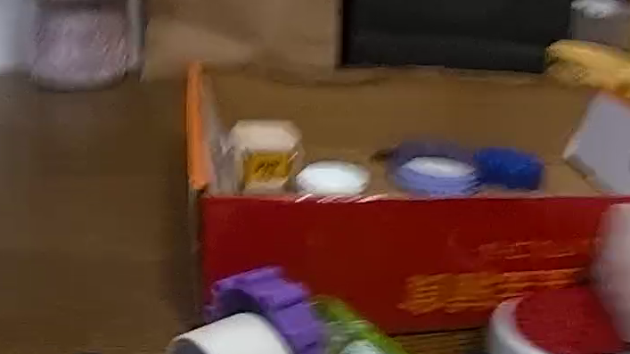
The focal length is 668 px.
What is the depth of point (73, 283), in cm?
32.3
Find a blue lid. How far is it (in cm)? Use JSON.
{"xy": [507, 168], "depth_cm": 45.6}
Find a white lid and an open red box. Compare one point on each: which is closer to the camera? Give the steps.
White lid: pixel (330, 177), depth ≈ 41.7 cm
Open red box: pixel (377, 264), depth ≈ 27.2 cm
Compare the depths: 27.2 < 41.7
Answer: open red box
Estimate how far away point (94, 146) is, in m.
0.500
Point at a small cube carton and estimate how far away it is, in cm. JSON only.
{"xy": [261, 158], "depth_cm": 42.2}
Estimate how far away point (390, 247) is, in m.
0.269
